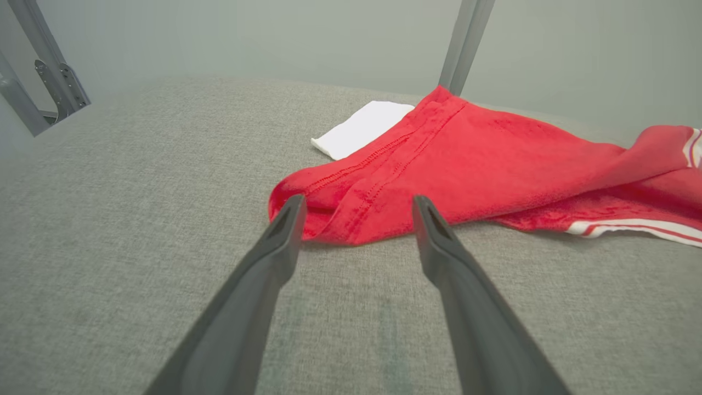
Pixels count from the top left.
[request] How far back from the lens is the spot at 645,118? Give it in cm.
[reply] 67.8
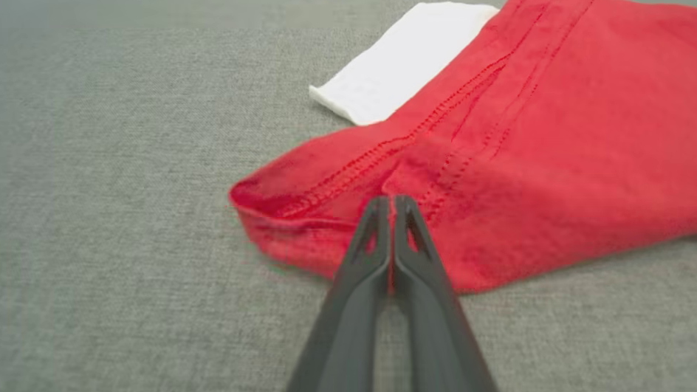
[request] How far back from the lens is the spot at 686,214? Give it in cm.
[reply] 10.1
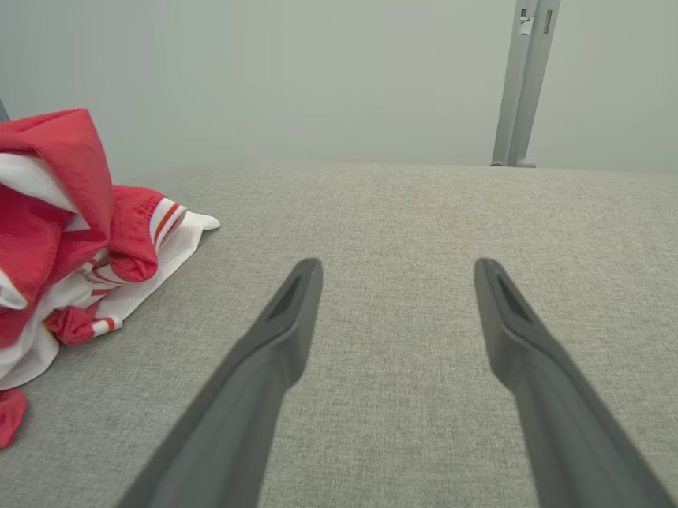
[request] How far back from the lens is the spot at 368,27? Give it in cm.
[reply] 62.6
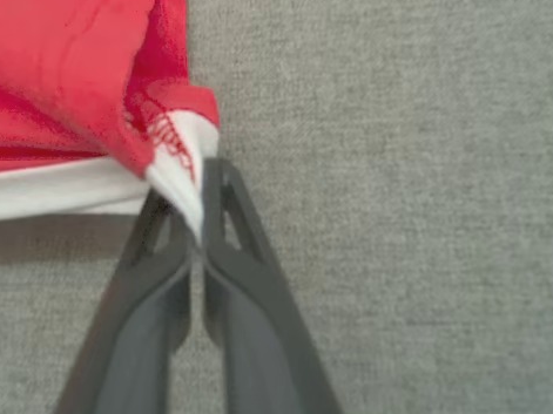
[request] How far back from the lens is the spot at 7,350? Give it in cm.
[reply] 12.9
